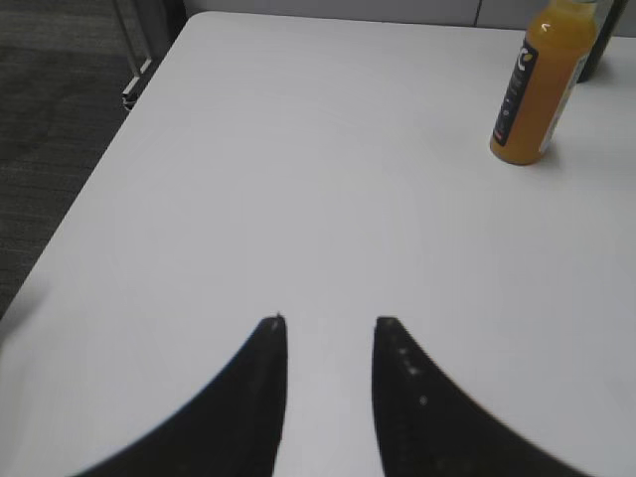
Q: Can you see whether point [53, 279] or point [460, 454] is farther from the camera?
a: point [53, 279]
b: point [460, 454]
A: a
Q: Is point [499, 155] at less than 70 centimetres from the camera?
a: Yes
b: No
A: a
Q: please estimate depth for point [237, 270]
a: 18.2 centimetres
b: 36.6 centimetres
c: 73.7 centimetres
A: b
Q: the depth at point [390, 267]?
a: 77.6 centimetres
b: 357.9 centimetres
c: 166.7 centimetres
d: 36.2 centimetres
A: d
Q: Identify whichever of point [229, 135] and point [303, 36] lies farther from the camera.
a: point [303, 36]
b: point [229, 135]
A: a
